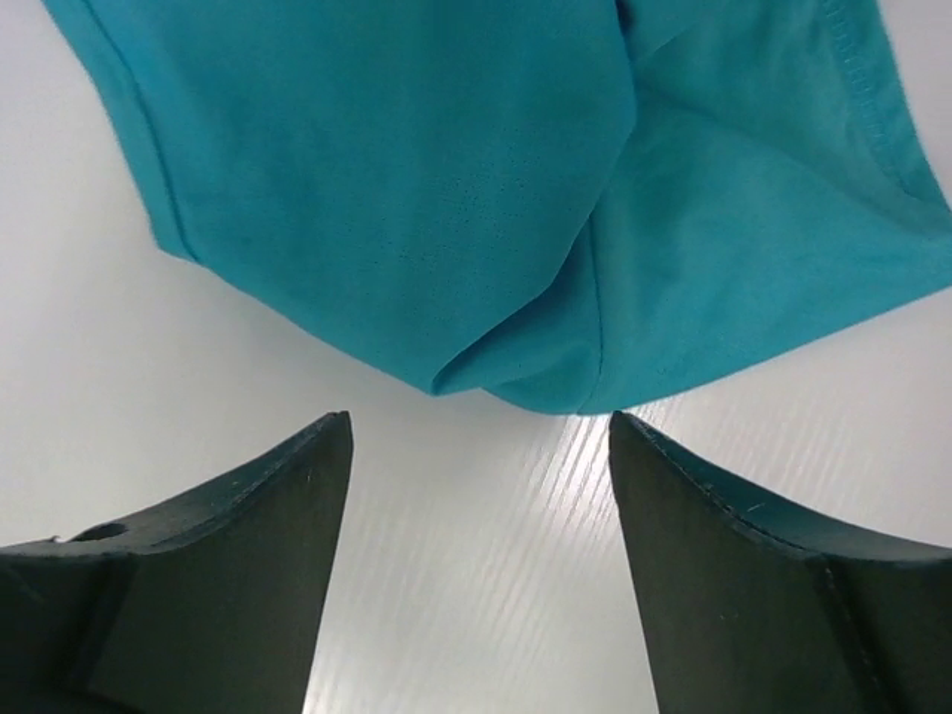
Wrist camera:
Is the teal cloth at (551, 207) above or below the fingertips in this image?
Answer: The teal cloth at (551, 207) appears above the fingertips in the image.
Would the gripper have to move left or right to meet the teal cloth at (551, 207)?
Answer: Easy: right.
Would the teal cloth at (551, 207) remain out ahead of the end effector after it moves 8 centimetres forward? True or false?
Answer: False
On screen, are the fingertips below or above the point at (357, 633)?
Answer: In the image, the fingertips are above the point at (357, 633).
